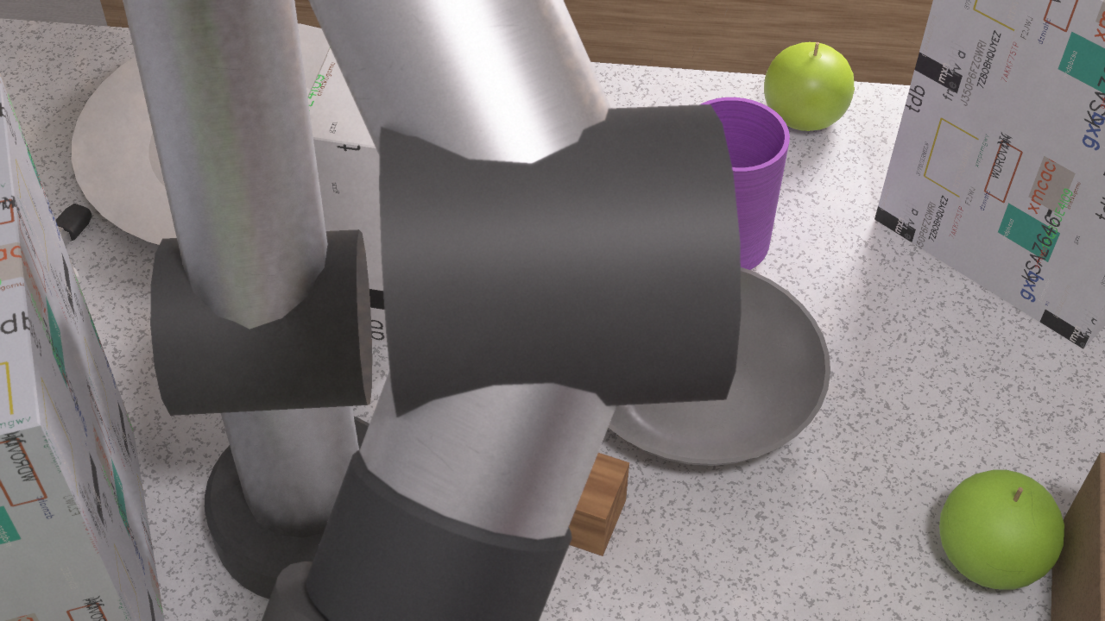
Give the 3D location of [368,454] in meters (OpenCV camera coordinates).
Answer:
(-0.051, 0.040, 0.398)

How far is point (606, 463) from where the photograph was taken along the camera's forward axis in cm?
78.8

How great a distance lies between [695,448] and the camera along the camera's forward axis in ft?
2.732

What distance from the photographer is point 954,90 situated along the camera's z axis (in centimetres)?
84.7

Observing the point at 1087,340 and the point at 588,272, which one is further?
the point at 1087,340

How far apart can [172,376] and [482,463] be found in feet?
0.977

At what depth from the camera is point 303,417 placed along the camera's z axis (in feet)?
2.241

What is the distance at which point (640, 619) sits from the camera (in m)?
0.771

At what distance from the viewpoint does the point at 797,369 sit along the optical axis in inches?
33.89

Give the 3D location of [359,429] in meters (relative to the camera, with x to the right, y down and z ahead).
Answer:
(-0.109, 0.067, 0.806)

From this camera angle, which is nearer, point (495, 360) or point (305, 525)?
point (495, 360)

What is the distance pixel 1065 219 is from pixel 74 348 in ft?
1.830

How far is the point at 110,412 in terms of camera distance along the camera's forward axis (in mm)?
744

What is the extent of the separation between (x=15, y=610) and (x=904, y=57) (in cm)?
103.1

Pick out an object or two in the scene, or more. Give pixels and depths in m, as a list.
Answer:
- plug [72,222]: 0.937 m

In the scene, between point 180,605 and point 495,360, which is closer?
point 495,360

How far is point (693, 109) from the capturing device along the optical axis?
0.392 meters

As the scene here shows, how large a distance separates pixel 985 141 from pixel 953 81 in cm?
4.1
